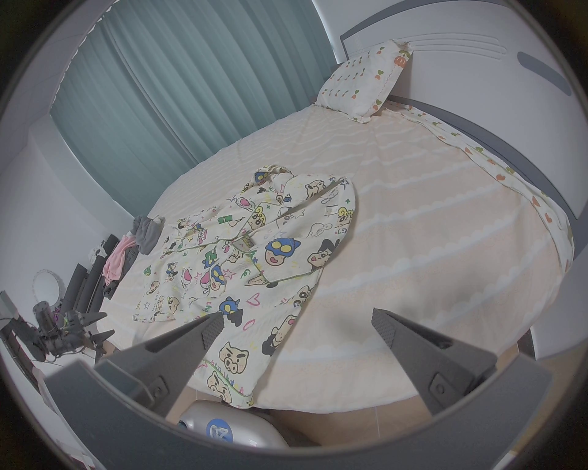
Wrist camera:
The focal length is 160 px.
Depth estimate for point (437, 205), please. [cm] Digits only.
19.8
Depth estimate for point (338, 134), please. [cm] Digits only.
46.5
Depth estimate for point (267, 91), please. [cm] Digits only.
108.4
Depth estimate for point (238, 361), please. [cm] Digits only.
17.0
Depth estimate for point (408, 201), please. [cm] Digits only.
22.6
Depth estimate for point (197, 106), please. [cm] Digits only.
106.6
